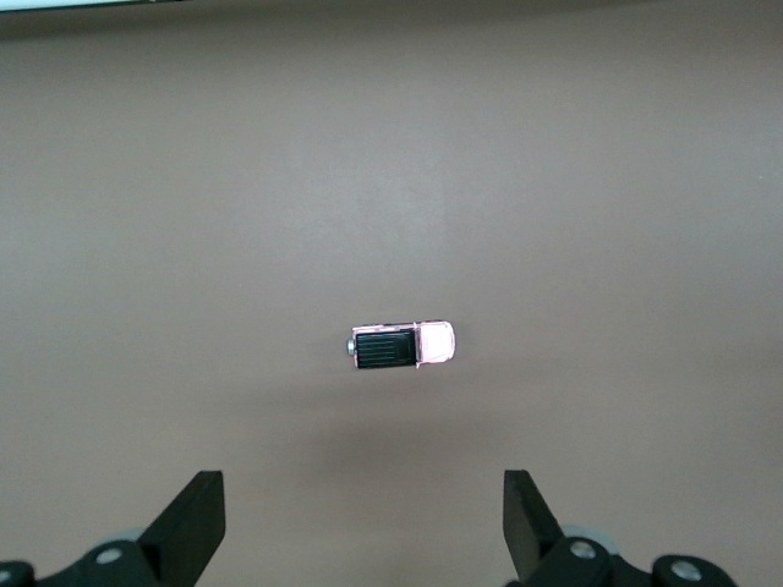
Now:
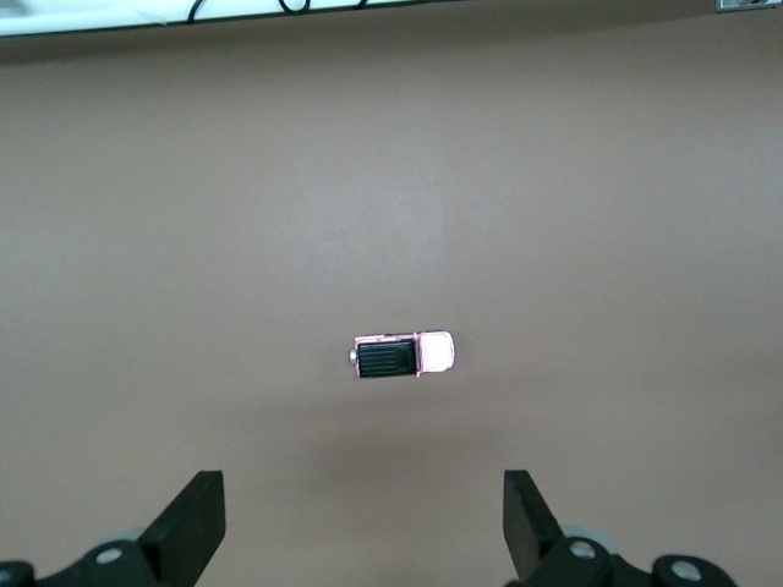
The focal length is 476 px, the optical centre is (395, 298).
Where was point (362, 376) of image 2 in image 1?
[360, 367]
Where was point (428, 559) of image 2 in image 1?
[428, 552]
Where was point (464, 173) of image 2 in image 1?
[465, 157]
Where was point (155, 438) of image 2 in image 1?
[149, 430]
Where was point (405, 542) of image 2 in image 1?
[404, 535]
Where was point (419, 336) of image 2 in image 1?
[418, 326]
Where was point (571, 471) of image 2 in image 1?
[574, 463]
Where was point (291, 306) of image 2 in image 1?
[287, 295]
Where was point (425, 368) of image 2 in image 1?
[424, 359]
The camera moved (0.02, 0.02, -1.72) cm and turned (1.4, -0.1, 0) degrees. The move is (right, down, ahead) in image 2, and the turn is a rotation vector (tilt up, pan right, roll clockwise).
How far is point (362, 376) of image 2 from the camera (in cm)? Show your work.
Same point in image 1: (360, 367)
Lens distortion: small
Corrected for the turn = (360, 367) rotated by (-1.4, 0.1, 0) degrees = (361, 379)
Parallax in y = 379 − 376 = 3 px, too small to triangulate
Depth by eye ≈ 58.4 cm
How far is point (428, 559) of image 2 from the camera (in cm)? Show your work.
Same point in image 1: (428, 552)
Lens distortion: small
Corrected for the turn = (428, 552) rotated by (-1.4, 0.1, 0) degrees = (429, 567)
Parallax in y = 567 − 559 = 8 px, too small to triangulate
Depth by eye ≈ 63.8 cm
